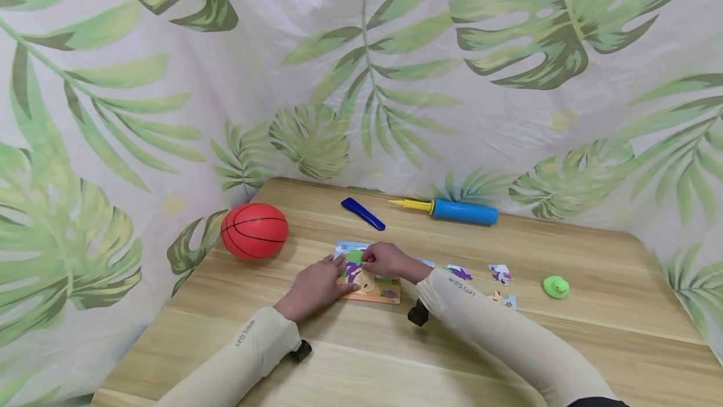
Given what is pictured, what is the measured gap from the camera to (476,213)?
69.0 cm

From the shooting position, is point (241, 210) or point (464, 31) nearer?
point (464, 31)

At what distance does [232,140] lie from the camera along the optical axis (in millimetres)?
680

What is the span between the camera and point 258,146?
731 mm

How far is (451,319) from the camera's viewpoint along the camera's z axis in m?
0.41

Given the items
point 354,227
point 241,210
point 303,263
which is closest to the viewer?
point 241,210

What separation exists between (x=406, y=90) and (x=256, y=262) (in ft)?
1.63

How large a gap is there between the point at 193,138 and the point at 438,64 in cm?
47.8

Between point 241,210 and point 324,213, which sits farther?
point 324,213

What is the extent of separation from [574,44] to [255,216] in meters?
0.63

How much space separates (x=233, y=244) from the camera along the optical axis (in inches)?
21.01

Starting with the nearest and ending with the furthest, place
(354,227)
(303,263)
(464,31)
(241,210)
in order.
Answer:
(464,31) → (241,210) → (303,263) → (354,227)

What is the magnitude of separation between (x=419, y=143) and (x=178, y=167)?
0.48 metres

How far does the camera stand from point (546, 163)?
603mm

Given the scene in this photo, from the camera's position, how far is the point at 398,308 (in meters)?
0.53

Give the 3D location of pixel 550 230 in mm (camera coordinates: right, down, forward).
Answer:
(485, 76, 698)

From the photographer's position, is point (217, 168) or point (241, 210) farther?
point (217, 168)

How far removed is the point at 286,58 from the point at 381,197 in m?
0.42

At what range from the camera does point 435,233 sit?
26.85 inches

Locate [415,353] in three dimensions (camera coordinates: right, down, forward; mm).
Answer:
(92, 282, 470)

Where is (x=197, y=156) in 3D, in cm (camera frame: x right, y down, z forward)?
(-31.6, -10.2, 55.9)

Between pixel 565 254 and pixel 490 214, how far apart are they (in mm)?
192

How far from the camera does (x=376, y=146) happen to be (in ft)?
2.15
